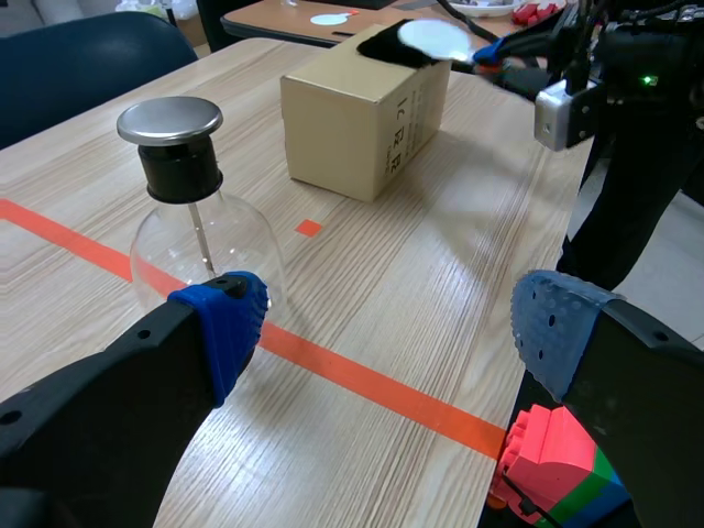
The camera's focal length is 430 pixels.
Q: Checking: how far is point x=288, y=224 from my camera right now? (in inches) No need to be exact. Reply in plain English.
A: From the lens, point x=288, y=224 is about 15 in away.
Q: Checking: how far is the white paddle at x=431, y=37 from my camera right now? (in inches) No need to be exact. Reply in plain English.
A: From the lens, the white paddle at x=431, y=37 is about 16 in away.
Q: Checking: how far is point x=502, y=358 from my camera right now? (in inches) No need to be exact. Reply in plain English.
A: From the lens, point x=502, y=358 is about 12 in away.
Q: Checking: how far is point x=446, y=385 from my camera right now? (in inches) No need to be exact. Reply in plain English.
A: From the lens, point x=446, y=385 is about 11 in away.
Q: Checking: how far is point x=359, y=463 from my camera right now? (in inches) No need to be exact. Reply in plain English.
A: From the lens, point x=359, y=463 is about 10 in away.
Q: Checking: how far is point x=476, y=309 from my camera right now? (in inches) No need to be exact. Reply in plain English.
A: From the lens, point x=476, y=309 is about 13 in away.
